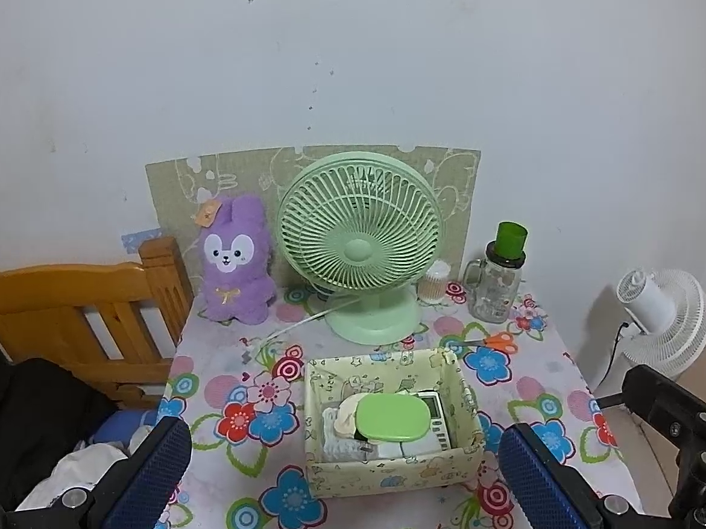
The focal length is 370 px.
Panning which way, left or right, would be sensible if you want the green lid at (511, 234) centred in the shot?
Right
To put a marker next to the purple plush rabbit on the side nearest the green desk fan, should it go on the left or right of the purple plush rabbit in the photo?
Right
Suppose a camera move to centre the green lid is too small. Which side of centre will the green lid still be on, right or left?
Right
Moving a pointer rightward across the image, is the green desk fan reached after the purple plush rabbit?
Yes
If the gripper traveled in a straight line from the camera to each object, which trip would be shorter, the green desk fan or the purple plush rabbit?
The green desk fan
